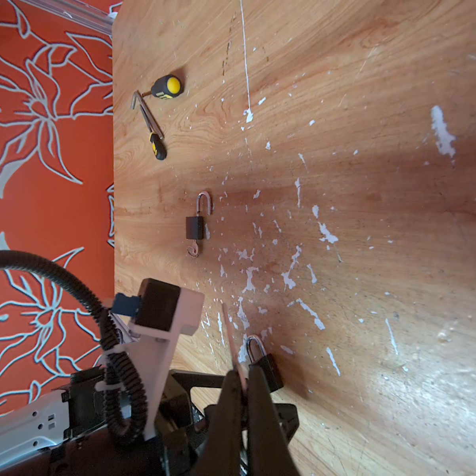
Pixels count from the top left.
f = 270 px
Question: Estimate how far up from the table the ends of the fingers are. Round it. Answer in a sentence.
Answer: I'd estimate 12 cm.

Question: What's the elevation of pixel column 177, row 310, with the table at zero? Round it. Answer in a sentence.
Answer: It's 9 cm up.

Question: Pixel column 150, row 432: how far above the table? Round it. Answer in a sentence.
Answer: It's 12 cm up.

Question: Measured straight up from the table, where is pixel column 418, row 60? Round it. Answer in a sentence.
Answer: Its height is 0 cm.

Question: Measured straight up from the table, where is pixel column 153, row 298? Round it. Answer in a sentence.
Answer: Its height is 11 cm.

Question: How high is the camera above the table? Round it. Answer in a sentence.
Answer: It's 18 cm up.

